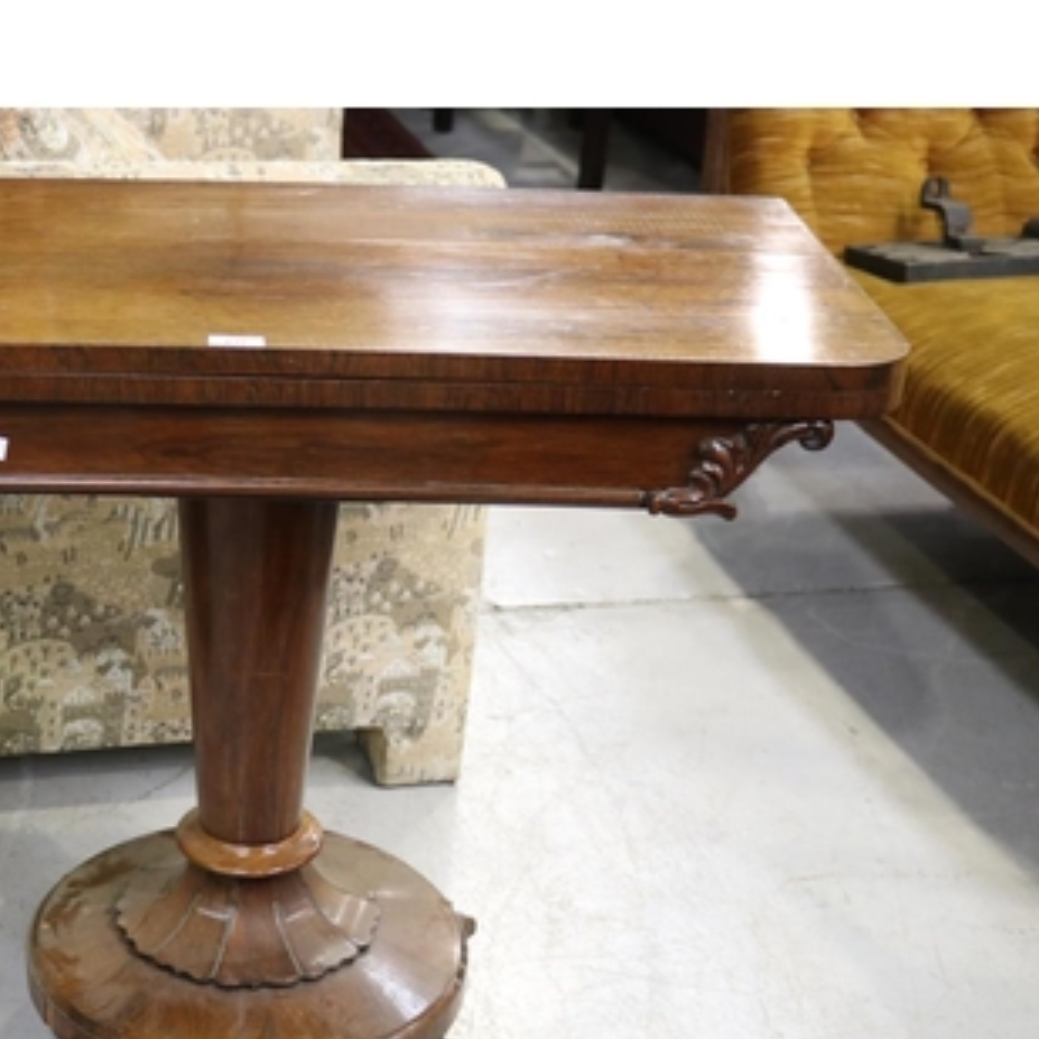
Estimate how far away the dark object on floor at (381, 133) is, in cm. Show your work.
Edge pixels: (341, 152), (432, 152)
Actual size ≈ 25.5 cm
Size in pixels = 432 - 341 = 91 px
Focal length ≈ 1960 px
Distance = focal length * actual size / size in pixels = 1960 * 25.5 / 91 = 549.2 cm
